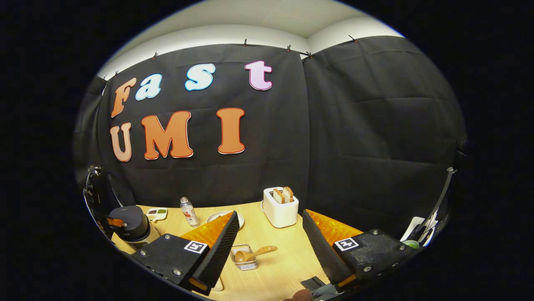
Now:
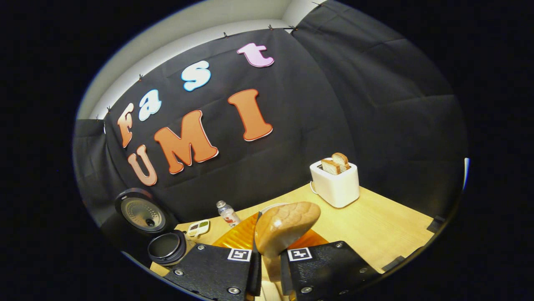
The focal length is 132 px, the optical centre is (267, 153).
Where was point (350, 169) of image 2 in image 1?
[292, 202]
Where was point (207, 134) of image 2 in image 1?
[188, 136]
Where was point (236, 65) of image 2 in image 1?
[237, 80]
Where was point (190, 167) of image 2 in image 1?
[164, 158]
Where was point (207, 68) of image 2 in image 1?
[211, 73]
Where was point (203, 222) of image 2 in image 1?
[161, 209]
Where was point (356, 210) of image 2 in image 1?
[290, 232]
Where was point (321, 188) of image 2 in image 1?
[267, 209]
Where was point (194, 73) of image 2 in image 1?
[199, 74]
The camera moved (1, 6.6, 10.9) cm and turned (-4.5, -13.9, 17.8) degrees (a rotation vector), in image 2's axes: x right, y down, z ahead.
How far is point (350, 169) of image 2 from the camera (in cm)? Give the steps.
Same point in image 1: (292, 202)
Lens distortion: too large to triangulate
Estimated depth ≈ 37.6 cm
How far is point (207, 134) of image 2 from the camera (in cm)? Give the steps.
Same point in image 1: (188, 136)
Lens distortion: too large to triangulate
Estimated depth ≈ 64.9 cm
